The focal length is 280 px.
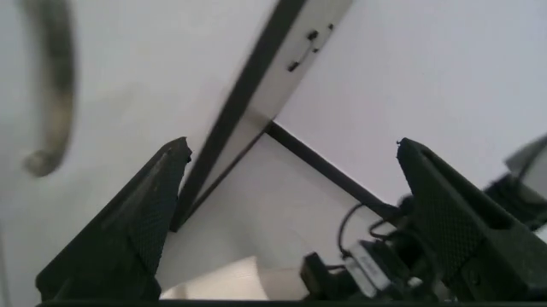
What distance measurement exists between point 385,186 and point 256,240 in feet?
2.916

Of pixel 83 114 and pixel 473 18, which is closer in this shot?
pixel 83 114

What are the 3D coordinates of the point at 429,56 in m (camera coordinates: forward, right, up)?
(1.277, 0.748, 0.478)

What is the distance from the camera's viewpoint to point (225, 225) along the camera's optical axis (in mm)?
1115

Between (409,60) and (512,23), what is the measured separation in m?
0.400

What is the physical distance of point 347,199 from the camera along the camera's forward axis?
1.643 m

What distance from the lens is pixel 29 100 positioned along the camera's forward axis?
6.44 inches

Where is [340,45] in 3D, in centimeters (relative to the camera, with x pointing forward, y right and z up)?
(138.2, 35.5, 56.9)

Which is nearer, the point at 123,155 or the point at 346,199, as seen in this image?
the point at 123,155

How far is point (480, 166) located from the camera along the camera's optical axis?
1398 mm

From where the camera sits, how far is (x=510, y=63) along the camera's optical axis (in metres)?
1.188

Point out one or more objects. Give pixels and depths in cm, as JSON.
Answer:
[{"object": "handle", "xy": [52, 94], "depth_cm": 17.8}]

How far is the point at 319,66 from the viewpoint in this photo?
4.793 ft

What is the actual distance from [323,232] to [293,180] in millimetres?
327

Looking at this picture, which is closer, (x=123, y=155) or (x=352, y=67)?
(x=123, y=155)

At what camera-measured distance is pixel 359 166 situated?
5.310ft

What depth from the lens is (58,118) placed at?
7.47 inches

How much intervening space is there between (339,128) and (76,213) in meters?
1.447
